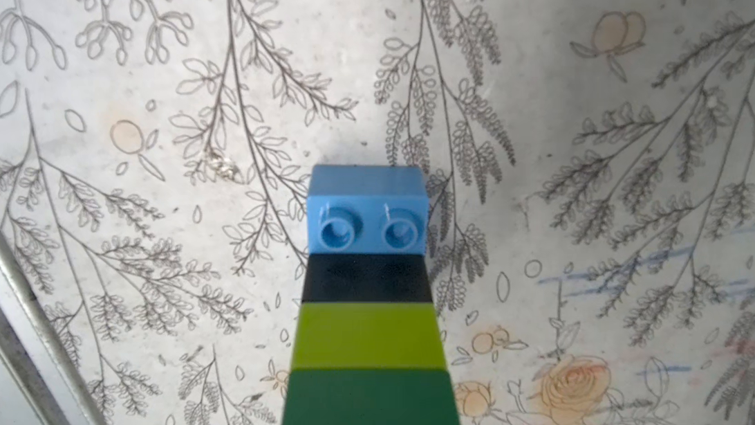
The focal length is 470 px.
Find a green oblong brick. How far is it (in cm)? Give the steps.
Location: (350, 334)
Opposite edges: (295, 338), (439, 335)
Size in pixels = √((439 − 295)² + (338 − 335)²) = 144 px
Actual size ≈ 3.1 cm
Distance = focal length × actual size ÷ size in pixels = 470 × 3.1 ÷ 144 = 10.1 cm
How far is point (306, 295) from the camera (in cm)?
10.9
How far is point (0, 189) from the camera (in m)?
0.137
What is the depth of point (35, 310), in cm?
15.6
